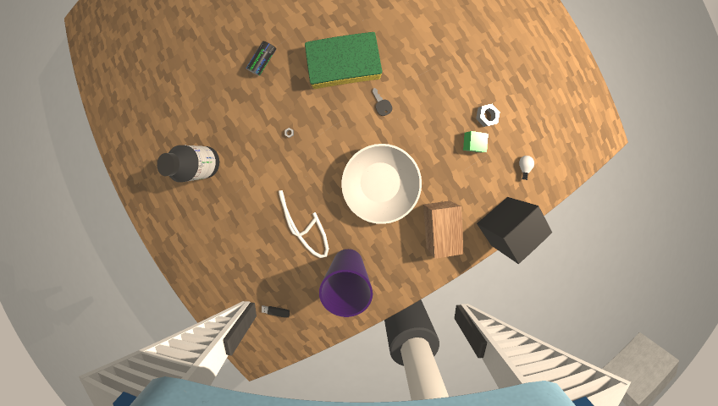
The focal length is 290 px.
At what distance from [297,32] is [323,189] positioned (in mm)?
256

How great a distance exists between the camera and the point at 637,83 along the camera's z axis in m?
1.19

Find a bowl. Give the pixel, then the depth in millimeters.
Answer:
[381,183], 436 millimeters

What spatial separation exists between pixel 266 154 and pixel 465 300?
1.29m

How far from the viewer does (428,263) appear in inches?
18.11

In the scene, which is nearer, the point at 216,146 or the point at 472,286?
the point at 216,146

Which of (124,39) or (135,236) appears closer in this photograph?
(124,39)

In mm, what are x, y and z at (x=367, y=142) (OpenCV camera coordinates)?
(13, -90, 430)

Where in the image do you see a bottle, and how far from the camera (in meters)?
(189, 163), 0.345 meters

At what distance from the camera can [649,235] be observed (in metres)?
1.34

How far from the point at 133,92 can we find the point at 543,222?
2.372 feet

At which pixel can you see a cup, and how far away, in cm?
(346,286), 42.2 cm

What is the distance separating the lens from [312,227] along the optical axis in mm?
449

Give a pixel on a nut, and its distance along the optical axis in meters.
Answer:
(287, 130), 0.422 meters

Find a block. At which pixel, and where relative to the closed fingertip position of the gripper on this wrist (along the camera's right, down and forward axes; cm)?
(444, 228), offset (12.1, -1.0, 28.2)

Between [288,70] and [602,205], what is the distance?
1.79 meters

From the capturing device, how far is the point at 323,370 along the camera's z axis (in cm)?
142.4

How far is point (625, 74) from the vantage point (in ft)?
3.87

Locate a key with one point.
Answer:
[382,104]

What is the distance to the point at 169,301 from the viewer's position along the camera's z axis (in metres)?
1.36

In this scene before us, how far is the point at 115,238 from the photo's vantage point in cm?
130.4

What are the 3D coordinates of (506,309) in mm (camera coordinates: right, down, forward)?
(804, 583, 1383)

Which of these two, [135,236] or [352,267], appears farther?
[135,236]
